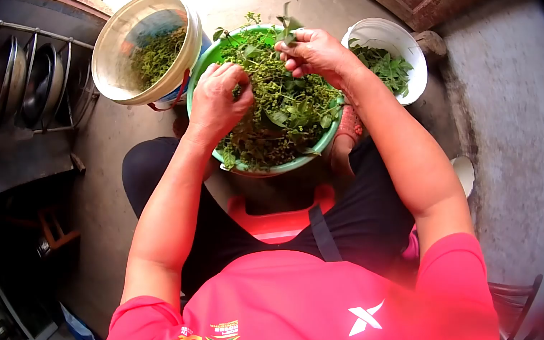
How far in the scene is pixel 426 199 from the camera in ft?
0.75

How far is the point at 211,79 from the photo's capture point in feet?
0.92

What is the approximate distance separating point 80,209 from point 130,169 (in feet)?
3.12

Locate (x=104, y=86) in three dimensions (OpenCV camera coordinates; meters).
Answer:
(-0.425, -0.228, 0.417)

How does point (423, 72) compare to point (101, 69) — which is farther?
point (423, 72)

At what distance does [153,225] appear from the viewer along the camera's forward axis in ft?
0.88

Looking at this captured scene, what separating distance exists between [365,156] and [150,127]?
77.0 cm

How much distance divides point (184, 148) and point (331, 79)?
9.03 inches

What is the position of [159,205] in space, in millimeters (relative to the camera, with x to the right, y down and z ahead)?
(-157, 48, 277)

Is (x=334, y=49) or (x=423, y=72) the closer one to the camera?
(x=334, y=49)

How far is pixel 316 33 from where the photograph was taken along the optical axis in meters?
0.27

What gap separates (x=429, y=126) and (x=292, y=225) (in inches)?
28.29

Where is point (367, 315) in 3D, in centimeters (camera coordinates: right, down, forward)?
(10.0, 14.3, 17.1)

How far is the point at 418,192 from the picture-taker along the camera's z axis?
0.24m

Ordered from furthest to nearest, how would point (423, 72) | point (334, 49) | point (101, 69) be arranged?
point (423, 72) → point (101, 69) → point (334, 49)

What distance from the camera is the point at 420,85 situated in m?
0.47

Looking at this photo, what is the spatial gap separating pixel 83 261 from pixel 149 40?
1251 millimetres

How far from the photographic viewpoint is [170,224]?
0.28 meters

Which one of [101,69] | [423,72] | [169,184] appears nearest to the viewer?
[169,184]

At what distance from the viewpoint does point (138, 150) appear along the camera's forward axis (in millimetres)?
331

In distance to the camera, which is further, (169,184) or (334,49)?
(169,184)

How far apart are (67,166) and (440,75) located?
1823mm

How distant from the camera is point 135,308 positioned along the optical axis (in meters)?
0.17
